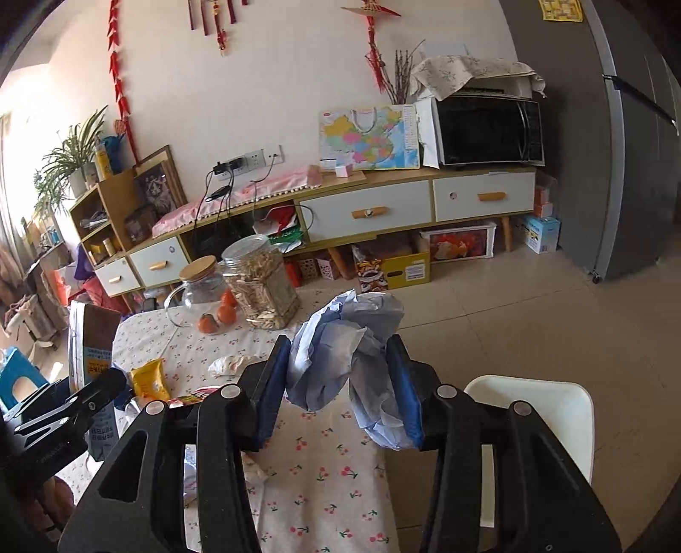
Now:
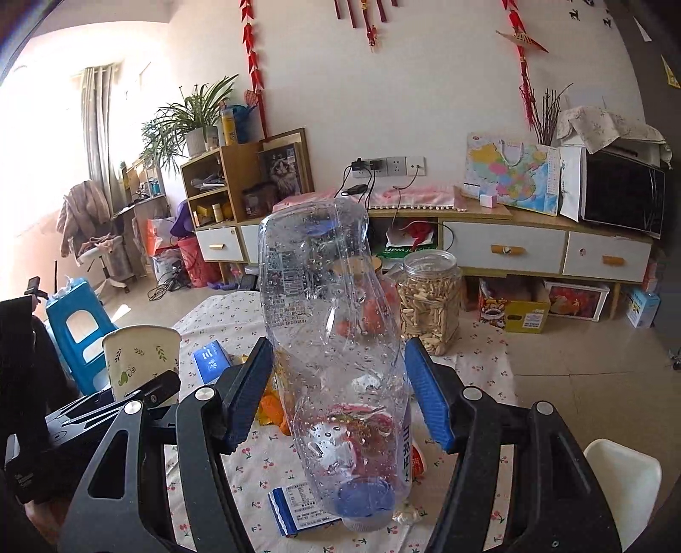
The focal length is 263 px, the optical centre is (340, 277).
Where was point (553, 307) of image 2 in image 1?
[438, 254]
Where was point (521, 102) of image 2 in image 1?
[369, 70]
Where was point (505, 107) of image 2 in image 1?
[354, 78]
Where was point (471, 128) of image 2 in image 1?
[322, 106]
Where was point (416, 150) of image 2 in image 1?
[272, 140]
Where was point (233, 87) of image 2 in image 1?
[104, 119]
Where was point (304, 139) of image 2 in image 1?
[170, 156]
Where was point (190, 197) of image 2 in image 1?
[82, 238]
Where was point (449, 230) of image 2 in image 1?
[307, 208]
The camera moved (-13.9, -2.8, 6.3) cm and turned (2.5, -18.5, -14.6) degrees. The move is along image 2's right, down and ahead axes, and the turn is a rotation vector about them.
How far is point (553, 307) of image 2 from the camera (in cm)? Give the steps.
Match in image 1: (438, 254)
Lens distortion: too large to triangulate
Depth ≈ 79.6 cm
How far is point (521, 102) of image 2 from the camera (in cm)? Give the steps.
Match in image 1: (369, 70)
Lens distortion: too large to triangulate
Depth ≈ 68.4 cm
